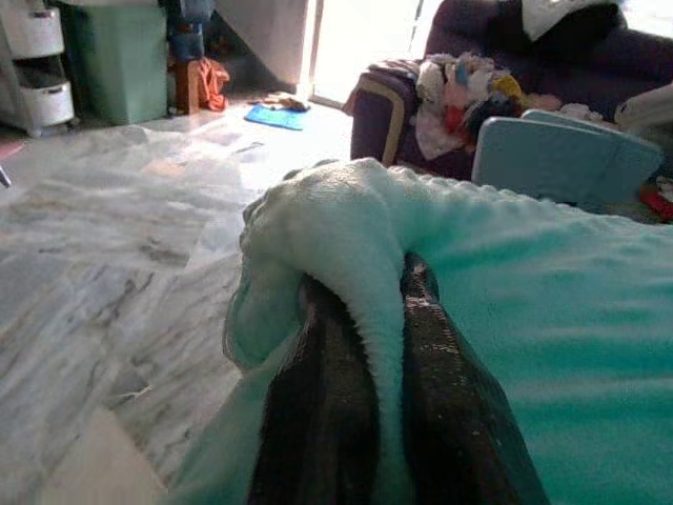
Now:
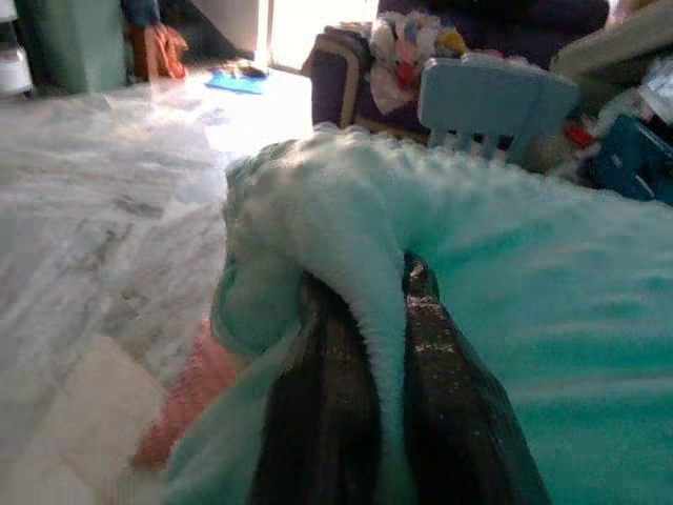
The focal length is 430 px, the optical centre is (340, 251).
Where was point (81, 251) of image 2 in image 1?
[96, 304]
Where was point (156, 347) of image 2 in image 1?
[162, 429]
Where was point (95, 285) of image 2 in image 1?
[105, 346]
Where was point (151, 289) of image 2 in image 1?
[165, 355]
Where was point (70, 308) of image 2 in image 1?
[76, 374]
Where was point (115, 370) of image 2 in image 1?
[113, 457]
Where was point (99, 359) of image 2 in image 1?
[97, 441]
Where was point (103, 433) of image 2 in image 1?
out of view
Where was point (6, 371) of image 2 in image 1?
out of view
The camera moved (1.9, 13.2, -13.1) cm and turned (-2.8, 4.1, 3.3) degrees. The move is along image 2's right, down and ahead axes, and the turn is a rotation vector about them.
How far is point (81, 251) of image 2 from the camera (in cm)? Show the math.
Same point in image 1: (96, 304)
Lens distortion: small
Corrected for the turn = (96, 304) rotated by (2.8, -4.1, -3.3) degrees = (58, 300)
Parallax in y = 300 - 251 = 49 px
Pixels from centre = 300 - 251 = 49 px
Depth = (focal length * move down - pixels from centre * move ahead) / parallax = (430 * 13.2 - 49 * (-13.1)) / 49 = (5676 - (-641.9)) / 49 = 6317.9 / 49 = 128.9 cm
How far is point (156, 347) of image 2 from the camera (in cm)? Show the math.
Same point in image 1: (162, 429)
Lens distortion: small
Corrected for the turn = (162, 429) rotated by (2.8, -4.1, -3.3) degrees = (139, 421)
Parallax in y = 421 - 347 = 74 px
Pixels from centre = 421 - 251 = 170 px
Depth = (focal length * move down - pixels from centre * move ahead) / parallax = (430 * 13.2 - 170 * (-13.1)) / 74 = (5676 - (-2227)) / 74 = 7903 / 74 = 106.8 cm
